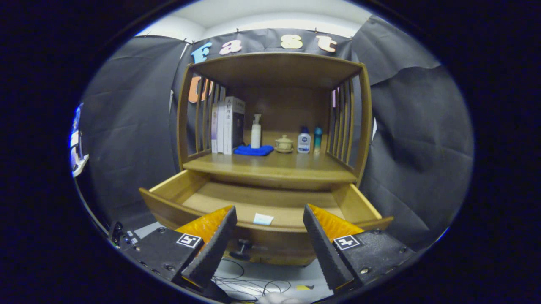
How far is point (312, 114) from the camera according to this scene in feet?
2.059

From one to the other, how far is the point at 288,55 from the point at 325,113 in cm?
42.3

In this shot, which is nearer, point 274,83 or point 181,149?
point 181,149

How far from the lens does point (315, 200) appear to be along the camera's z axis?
40.0 centimetres

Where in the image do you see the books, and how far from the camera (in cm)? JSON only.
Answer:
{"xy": [228, 124], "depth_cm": 51.3}

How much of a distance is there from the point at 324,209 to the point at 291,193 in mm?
136

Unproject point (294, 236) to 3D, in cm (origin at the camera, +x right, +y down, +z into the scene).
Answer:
(2.9, 13.6, 16.0)

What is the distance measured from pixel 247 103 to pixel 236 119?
0.497ft

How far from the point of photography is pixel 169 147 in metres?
1.003

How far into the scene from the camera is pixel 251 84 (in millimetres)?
563

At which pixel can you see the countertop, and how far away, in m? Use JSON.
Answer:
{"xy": [274, 171], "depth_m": 0.370}

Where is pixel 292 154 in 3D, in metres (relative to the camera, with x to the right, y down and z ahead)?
(0.080, 0.001, 0.600)

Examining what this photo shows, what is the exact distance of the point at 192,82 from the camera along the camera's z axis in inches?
34.54

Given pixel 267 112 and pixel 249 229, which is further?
pixel 267 112

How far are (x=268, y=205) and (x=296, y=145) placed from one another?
0.395m

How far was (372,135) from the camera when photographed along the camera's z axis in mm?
827

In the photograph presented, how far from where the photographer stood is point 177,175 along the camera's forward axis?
0.329 m

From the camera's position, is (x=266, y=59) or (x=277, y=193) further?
(x=277, y=193)

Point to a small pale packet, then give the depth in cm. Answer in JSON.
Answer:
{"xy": [263, 218], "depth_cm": 30.9}

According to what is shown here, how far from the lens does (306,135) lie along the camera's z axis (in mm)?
620
